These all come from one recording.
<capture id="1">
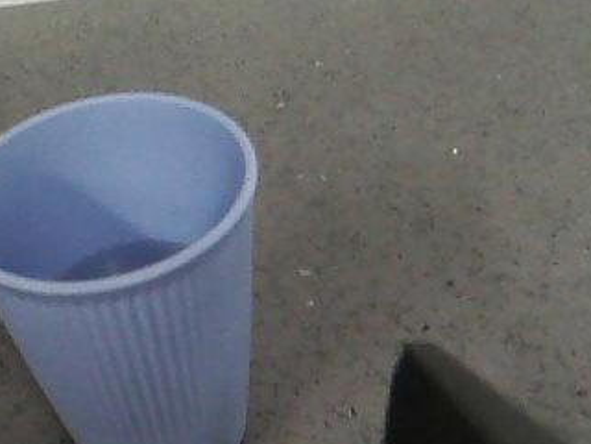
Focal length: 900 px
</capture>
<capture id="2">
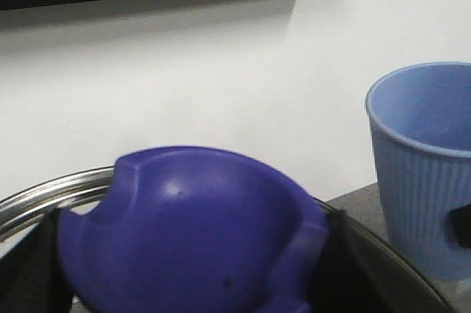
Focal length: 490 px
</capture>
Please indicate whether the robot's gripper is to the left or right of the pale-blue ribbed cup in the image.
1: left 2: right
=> 1
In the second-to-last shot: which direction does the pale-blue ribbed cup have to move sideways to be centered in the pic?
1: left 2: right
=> 2
